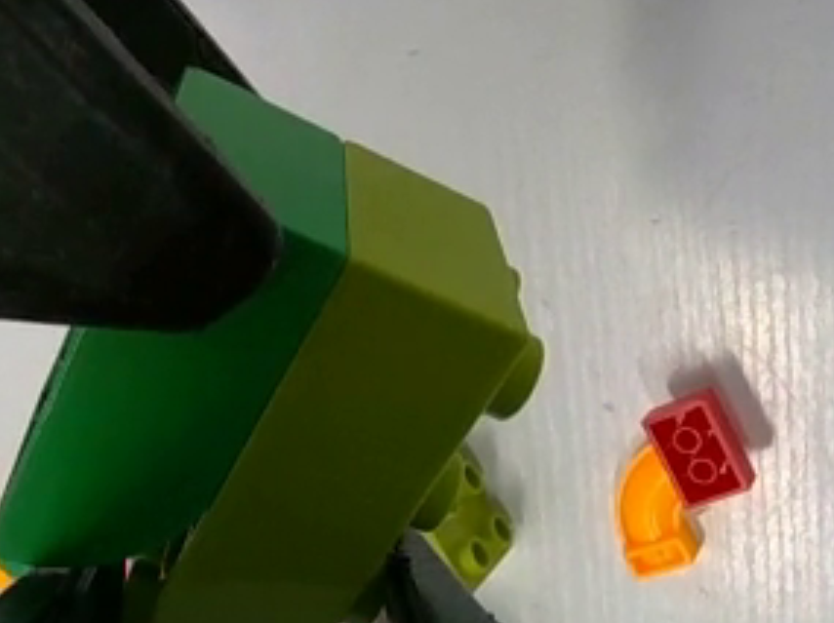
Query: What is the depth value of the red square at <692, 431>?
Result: Approximately 259 millimeters.
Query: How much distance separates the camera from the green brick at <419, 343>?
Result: Approximately 106 millimeters.
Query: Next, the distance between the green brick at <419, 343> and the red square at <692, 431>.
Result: Approximately 172 millimeters.
